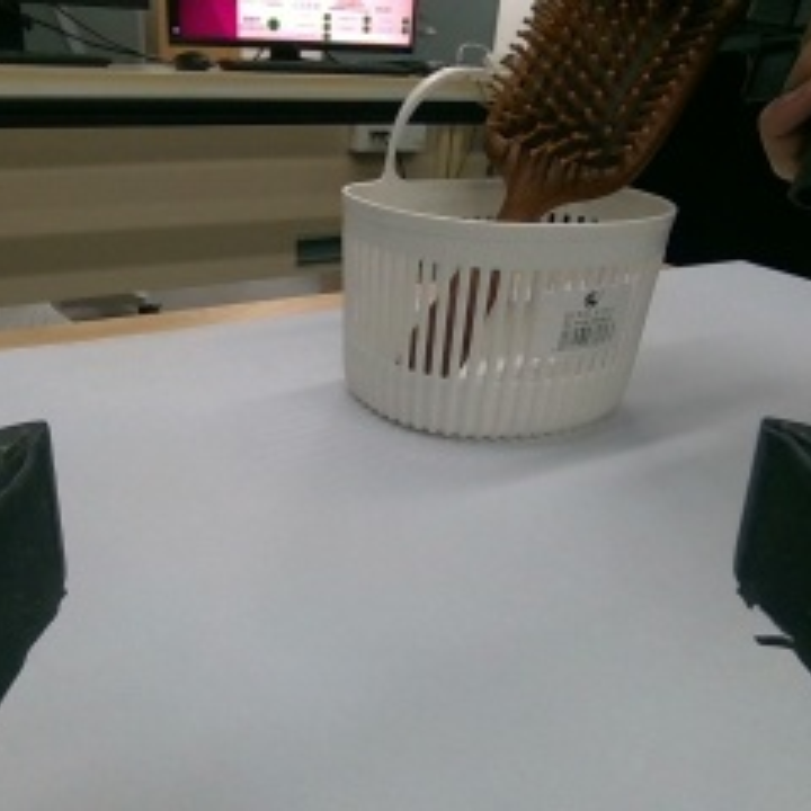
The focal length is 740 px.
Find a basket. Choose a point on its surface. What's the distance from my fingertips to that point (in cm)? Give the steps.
Where the fingertips would meet: at (381, 454), depth: about 11.4 cm
Basket: at (505, 312), depth: about 30.8 cm
Forward = object depth - fingertip depth = 30.8 - 11.4 = 19.4 cm
Right of the fingertips: about 6.9 cm
Down from the fingertips: about -4.7 cm
Straight-line distance = sqrt(forward^2 + right^2 + down^2) = sqrt(19.4^2 + 6.9^2 + (-4.7)^2) = 21.1 cm
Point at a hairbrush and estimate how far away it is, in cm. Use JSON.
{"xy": [589, 89], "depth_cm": 33.5}
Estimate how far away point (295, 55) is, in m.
1.82
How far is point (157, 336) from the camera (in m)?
0.46
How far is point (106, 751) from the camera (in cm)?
18.4
